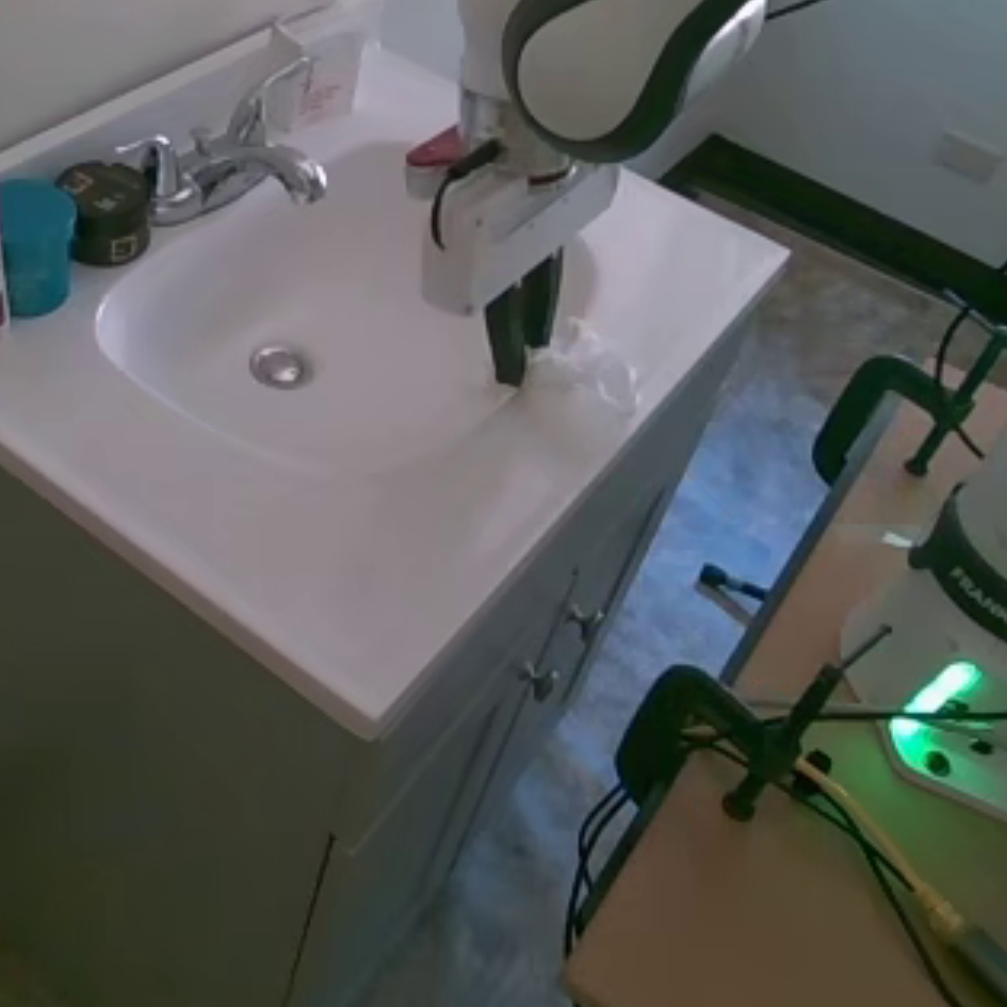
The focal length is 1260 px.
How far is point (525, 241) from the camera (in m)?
0.822
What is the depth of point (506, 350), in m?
0.881
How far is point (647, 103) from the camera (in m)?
0.630
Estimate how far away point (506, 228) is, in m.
0.799
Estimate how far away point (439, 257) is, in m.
0.782
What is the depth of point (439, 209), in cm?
75.8
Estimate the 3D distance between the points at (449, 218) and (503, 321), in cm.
12.4
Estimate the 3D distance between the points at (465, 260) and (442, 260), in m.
0.016
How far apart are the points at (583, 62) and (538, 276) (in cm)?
27.1
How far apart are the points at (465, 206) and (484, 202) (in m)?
0.013
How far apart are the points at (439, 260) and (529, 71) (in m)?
0.160
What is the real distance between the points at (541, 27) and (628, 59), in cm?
4.9
